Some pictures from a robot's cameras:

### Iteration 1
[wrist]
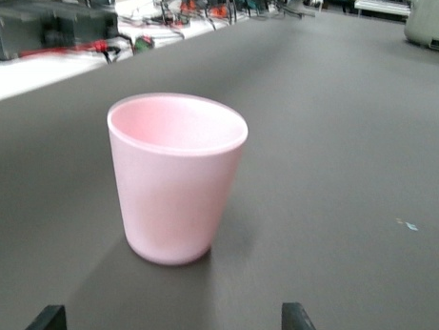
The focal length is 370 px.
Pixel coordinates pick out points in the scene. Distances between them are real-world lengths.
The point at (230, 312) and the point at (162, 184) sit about 8 cm from each other.

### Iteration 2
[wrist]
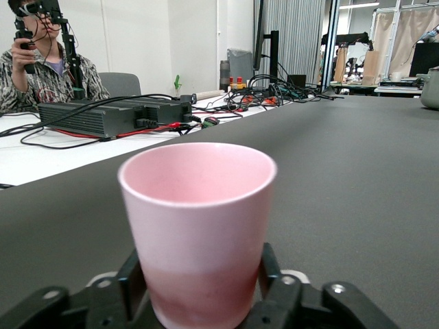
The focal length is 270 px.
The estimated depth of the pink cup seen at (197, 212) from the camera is 9 cm.
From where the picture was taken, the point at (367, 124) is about 67 cm away.

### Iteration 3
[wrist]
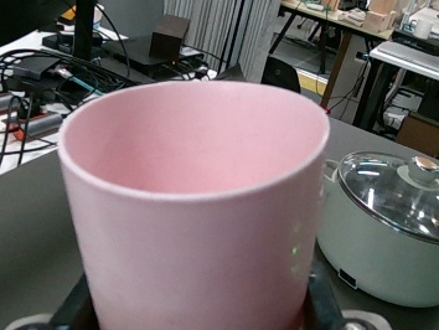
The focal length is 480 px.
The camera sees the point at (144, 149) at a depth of 14 cm.
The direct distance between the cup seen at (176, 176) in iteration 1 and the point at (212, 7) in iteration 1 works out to 117 cm.
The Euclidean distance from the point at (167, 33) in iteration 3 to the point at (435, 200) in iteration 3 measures 82 cm.
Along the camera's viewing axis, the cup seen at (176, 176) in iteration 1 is 17 cm out.
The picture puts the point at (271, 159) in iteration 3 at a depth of 14 cm.
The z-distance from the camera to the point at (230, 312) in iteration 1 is 19 cm.
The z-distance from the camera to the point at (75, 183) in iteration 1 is 28 cm.
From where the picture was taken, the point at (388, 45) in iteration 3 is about 237 cm away.
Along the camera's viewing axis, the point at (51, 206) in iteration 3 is 74 cm out.
